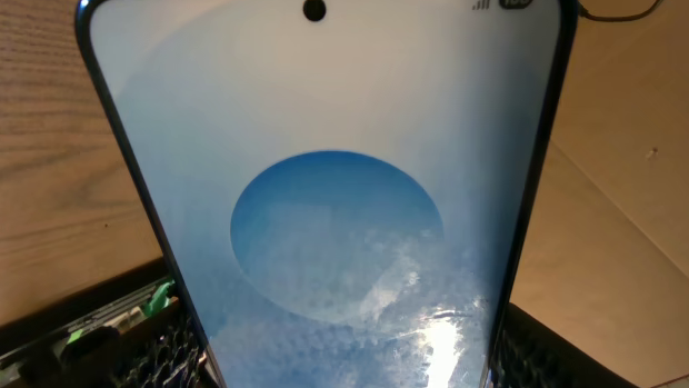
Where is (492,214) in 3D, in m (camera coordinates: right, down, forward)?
(0.029, 0.004, 0.070)

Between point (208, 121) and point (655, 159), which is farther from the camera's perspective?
point (655, 159)

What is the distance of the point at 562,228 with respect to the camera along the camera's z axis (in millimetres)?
823

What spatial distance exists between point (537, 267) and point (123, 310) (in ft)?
2.802

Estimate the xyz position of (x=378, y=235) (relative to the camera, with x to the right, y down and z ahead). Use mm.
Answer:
(7, 8, 74)

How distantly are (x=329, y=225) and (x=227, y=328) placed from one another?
3.8 centimetres

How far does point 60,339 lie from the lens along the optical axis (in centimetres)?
31.5

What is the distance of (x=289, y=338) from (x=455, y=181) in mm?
54

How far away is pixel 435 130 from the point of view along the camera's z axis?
0.208 feet

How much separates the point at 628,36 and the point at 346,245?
89.7 cm

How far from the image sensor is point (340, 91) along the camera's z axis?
61mm

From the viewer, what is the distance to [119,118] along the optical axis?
0.064 m

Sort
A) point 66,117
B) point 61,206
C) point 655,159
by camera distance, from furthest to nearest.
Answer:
1. point 655,159
2. point 61,206
3. point 66,117

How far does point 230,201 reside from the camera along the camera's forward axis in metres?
0.071

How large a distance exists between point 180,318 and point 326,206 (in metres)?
0.046

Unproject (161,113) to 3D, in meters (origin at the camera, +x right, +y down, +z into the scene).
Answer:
(-0.032, -0.014, 0.064)

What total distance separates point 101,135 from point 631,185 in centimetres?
92.0

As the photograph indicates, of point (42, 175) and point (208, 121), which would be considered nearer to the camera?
point (208, 121)

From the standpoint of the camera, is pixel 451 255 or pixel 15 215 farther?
pixel 15 215

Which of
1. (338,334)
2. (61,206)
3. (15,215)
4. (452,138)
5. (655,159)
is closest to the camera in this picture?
(452,138)

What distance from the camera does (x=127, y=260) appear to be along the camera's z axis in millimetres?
337

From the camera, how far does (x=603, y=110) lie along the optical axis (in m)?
0.743

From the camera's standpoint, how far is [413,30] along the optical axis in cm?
5.6
